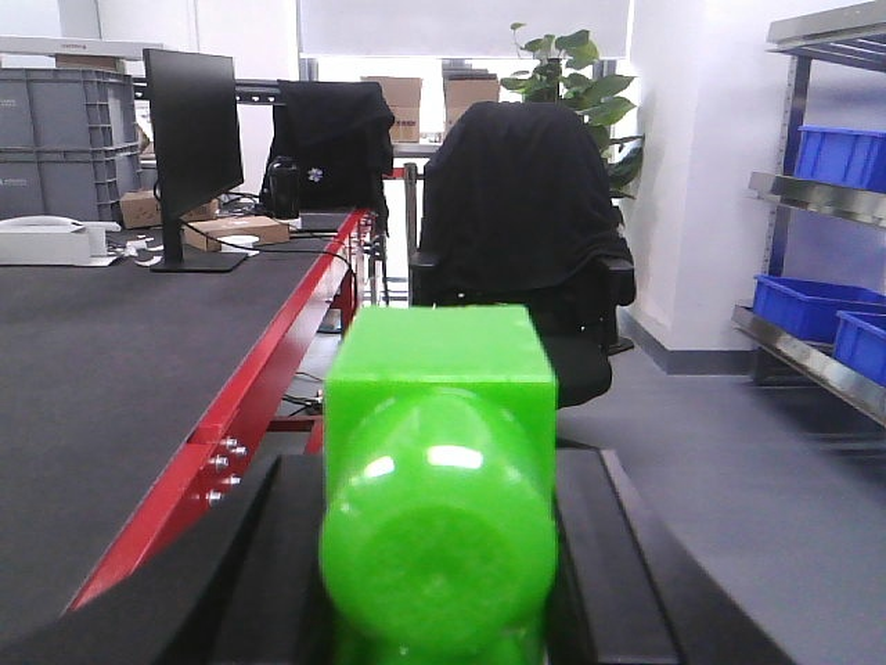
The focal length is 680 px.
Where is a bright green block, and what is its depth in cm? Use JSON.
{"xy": [438, 546], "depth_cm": 7.8}
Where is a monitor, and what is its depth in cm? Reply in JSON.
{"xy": [191, 89], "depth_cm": 148.8}
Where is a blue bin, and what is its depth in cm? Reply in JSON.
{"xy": [800, 305], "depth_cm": 248.4}
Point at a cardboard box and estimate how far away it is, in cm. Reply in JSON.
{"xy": [272, 232], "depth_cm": 183.1}
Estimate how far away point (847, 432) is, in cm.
234.7
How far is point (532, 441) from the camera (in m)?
0.090
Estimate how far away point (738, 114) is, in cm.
273.0
